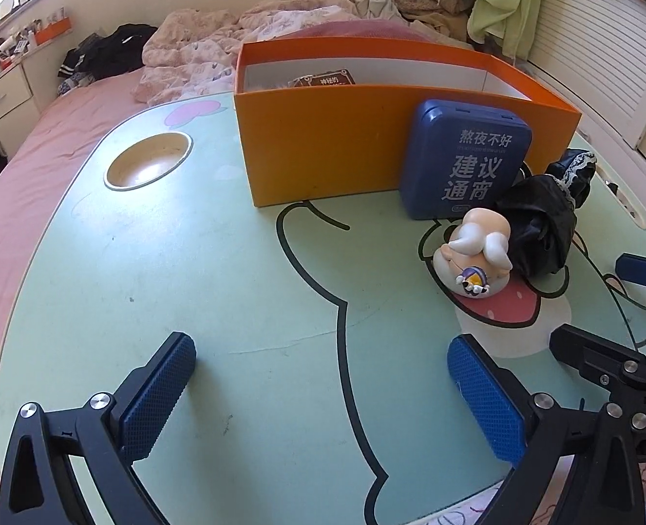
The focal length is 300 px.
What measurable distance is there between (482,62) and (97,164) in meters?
0.374

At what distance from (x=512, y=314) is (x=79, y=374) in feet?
0.686

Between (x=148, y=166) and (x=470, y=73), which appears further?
(x=470, y=73)

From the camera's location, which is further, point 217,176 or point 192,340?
point 217,176

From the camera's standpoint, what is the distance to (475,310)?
0.125 m

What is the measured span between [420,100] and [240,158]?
0.410 ft

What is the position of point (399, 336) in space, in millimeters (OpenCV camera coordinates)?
(32, 31, 119)

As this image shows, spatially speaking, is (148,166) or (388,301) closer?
(388,301)

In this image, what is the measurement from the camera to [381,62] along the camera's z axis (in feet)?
0.686

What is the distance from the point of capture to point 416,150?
0.427 ft

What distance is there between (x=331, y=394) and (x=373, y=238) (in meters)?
0.079

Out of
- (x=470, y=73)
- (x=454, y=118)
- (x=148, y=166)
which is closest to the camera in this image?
(x=454, y=118)

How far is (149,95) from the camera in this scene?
0.582 m

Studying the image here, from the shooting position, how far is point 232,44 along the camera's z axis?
0.620m

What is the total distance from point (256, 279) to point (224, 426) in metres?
0.067

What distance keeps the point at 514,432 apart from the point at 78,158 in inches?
31.49

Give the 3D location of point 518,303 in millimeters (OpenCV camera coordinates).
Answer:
(98, 21, 127)

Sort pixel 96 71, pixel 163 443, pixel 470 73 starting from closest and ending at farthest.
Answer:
1. pixel 163 443
2. pixel 470 73
3. pixel 96 71

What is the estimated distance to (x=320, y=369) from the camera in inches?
4.35

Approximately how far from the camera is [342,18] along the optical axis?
1.524 feet

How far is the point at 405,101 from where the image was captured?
121 millimetres

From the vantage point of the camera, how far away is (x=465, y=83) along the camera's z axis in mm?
232

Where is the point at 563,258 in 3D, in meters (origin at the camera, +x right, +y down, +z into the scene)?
(0.119, -0.001, 0.114)
